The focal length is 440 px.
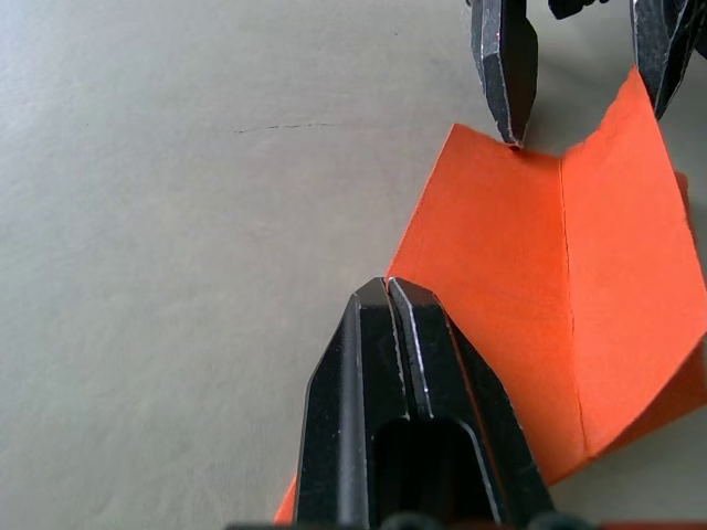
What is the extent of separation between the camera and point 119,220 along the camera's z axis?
120mm

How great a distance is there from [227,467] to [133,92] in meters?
0.135

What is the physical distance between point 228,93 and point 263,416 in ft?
0.391

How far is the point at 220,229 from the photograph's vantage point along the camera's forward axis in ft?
0.393

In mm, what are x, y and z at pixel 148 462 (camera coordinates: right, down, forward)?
(-40, 39, 84)

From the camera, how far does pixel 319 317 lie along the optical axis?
104 millimetres

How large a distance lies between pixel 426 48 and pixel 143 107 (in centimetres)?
11.6

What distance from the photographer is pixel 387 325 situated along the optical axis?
7.3 centimetres

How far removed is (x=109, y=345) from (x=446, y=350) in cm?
7.6

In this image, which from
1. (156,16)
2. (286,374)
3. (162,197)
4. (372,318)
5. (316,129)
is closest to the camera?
(372,318)

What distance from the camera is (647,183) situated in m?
0.105

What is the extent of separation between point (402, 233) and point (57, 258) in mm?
91

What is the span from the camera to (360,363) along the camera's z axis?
64mm

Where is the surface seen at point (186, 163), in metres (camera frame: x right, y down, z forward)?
(-0.052, -0.031, 0.135)

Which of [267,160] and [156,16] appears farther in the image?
[156,16]

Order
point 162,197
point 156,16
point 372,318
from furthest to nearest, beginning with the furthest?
point 156,16 > point 162,197 > point 372,318

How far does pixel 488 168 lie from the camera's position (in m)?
0.140

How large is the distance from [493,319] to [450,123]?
0.264 feet

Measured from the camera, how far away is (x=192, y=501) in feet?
0.262

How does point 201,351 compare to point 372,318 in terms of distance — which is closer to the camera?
point 372,318

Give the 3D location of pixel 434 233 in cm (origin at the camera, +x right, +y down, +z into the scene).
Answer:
(2.3, -0.8, 12.1)

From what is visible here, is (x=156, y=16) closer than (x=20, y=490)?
No

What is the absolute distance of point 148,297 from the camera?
0.347 feet
